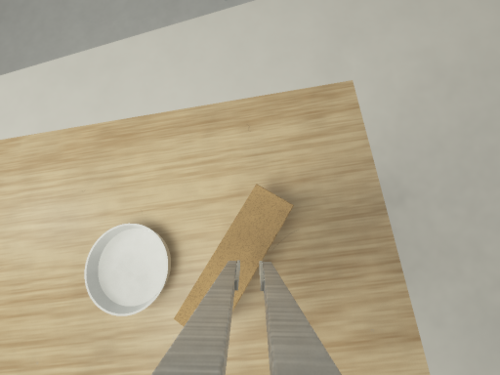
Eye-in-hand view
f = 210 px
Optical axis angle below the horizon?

77 deg

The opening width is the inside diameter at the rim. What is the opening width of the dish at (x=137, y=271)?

3.4 inches

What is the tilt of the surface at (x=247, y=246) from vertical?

90 deg

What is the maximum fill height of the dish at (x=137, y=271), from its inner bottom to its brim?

0.5 inches

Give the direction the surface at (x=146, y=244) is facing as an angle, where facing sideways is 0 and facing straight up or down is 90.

90 deg

